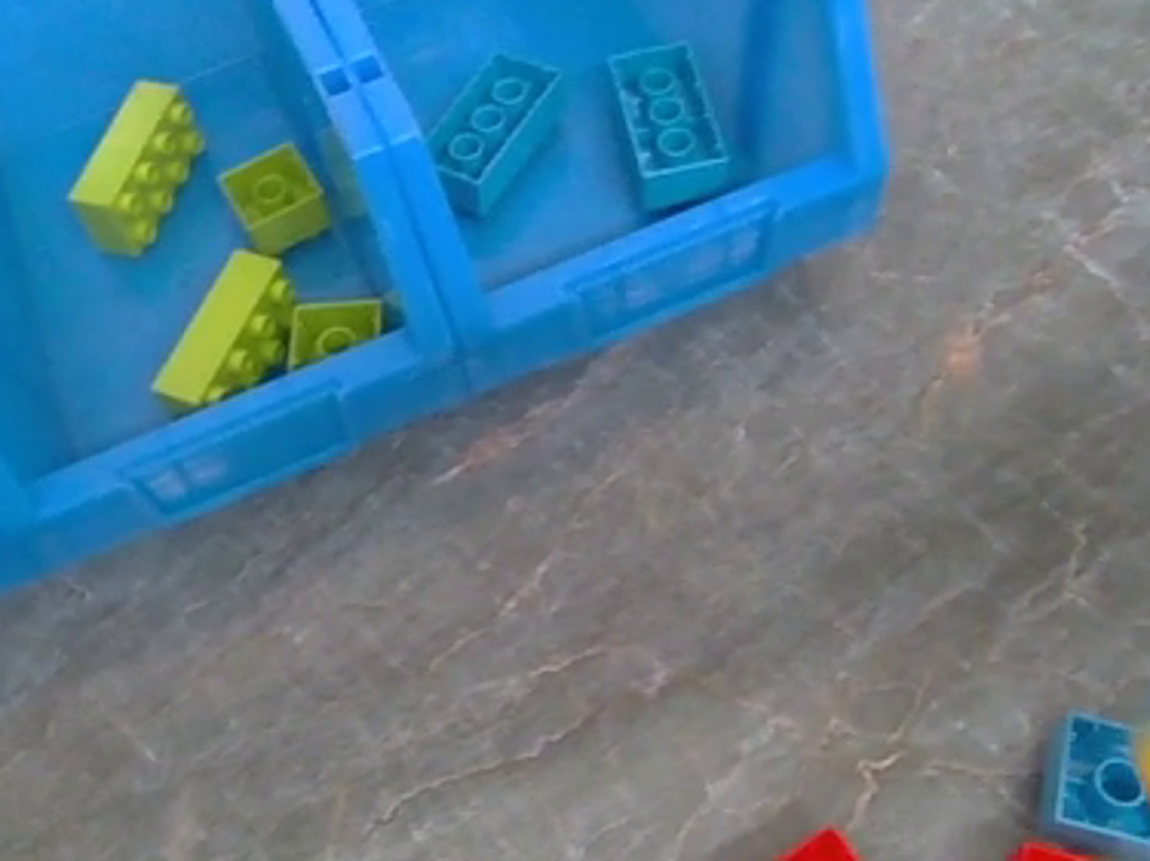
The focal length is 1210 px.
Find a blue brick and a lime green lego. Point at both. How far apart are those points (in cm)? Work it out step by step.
Blue brick: at (679, 148), depth ≈ 45.2 cm
Lime green lego: at (142, 163), depth ≈ 46.8 cm
Offset in the image plane ≈ 20.6 cm
Depth offset = 46.8 - 45.2 = 1.6 cm
Total distance = √(offset in the image plane² + depth offset²) = √(20.6² + 1.6²) = 20.7 cm
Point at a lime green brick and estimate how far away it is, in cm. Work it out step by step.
Position in the image: (277, 197)
Opposite edges: (256, 159), (300, 240)
Size in pixels = √((300 - 256)² + (240 - 159)²) = 92 px
Real size ≈ 3.7 cm
Distance = focal length · real size / size in pixels = 1210 · 3.7 / 92 = 48.7 cm
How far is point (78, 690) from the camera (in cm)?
40.2
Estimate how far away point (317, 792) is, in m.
0.375
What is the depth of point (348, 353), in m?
0.382
